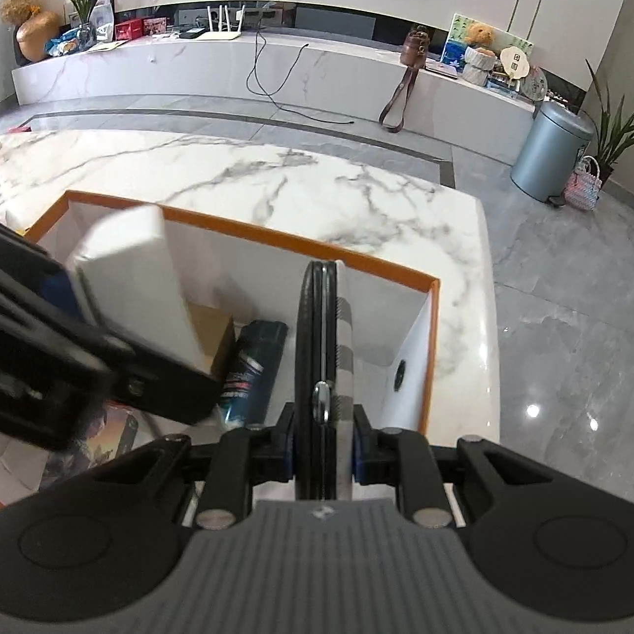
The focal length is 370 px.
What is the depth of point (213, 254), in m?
0.250
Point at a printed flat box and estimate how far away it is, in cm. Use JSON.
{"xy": [98, 442], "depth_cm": 21.8}
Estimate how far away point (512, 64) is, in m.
1.192
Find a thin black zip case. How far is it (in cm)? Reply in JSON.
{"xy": [318, 338], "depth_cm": 10.9}
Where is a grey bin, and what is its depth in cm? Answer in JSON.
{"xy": [552, 151], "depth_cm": 114.5}
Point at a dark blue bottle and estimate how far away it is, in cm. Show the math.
Position in the image: (251, 368)
Opposite edges: (228, 368), (274, 381)
Apparent size = √((274 - 228)² + (381 - 368)²) = 48 px
Real size ≈ 3.5 cm
Distance from the camera = focal length · real size / apparent size = 370 · 3.5 / 48 = 27.0 cm
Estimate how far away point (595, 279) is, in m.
1.091
